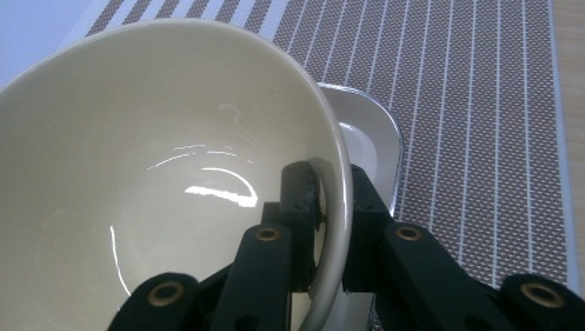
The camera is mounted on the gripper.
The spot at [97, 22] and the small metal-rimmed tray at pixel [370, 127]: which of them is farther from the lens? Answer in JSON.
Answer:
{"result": "spot at [97, 22]"}
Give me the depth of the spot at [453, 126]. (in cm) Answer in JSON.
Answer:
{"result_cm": 15.0}
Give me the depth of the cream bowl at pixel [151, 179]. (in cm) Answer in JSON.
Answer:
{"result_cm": 14.0}
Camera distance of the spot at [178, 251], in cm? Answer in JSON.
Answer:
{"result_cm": 12.5}
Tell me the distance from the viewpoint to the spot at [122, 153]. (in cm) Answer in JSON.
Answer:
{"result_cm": 12.7}
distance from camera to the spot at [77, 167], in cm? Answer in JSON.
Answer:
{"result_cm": 11.3}
